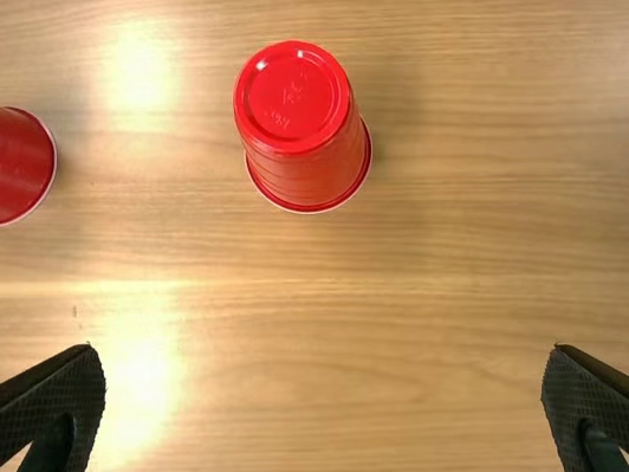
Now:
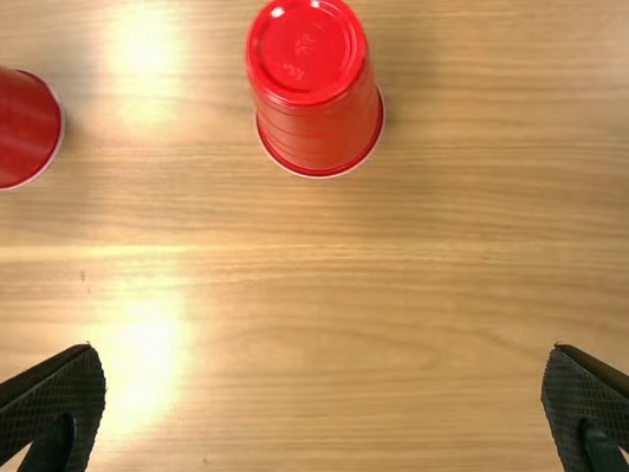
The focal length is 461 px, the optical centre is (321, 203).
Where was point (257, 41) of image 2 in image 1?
[244, 92]
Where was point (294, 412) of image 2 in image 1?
[286, 447]
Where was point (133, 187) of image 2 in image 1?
[125, 223]
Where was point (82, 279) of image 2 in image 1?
[73, 315]
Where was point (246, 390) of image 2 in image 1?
[237, 426]
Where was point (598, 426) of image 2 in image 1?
on the gripper
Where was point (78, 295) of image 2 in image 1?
[70, 331]
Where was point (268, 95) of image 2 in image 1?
[256, 143]
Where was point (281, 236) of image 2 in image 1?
[272, 270]
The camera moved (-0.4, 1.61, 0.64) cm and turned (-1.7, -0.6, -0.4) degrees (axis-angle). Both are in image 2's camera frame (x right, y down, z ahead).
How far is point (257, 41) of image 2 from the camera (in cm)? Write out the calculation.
Same point in image 1: (244, 92)
Lens distortion: small
With the camera's turn undone = (244, 92) rotated by (1.7, 0.6, 0.4) degrees = (249, 77)
Parallax in y = 77 - 41 = 36 px
Pixels from centre = 77 - 203 = -126 px
Depth = (focal length × move down - pixels from centre × move ahead) / parallax = (461 × 1.61 - (-126) × 0.64) / 36 = (742.21 - (-80.64)) / 36 = 822.85 / 36 = 22.9 cm
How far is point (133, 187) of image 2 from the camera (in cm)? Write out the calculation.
Same point in image 1: (125, 223)
Lens distortion: small
With the camera's turn undone = (125, 223) rotated by (1.7, 0.6, 0.4) degrees = (131, 208)
Parallax in y = 208 - 187 = 21 px
Pixels from centre = 208 - 203 = 5 px
Depth = (focal length × move down - pixels from centre × move ahead) / parallax = (461 × 1.61 - 5 × 0.64) / 21 = (742.21 - 3.2) / 21 = 739.01 / 21 = 35.2 cm
